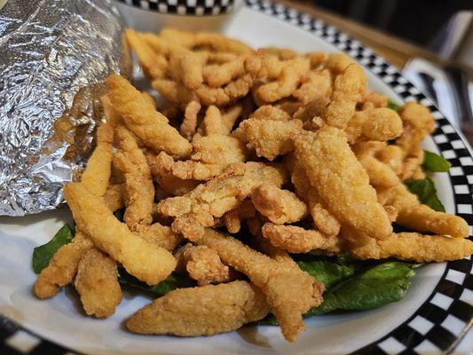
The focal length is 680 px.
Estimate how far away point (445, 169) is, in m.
0.34
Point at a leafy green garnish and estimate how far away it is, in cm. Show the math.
Position in the image: (368, 288)
Edge pixels: (305, 314), (413, 272)
Size in pixels = sqrt((413 - 305)**2 + (314 - 272)**2) = 116 px
Physical size ~ 4.8 cm
Depth = focal length * physical size / size in pixels = 680 * 4.8 / 116 = 28.1 cm
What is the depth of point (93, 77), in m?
0.30
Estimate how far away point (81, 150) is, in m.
0.30
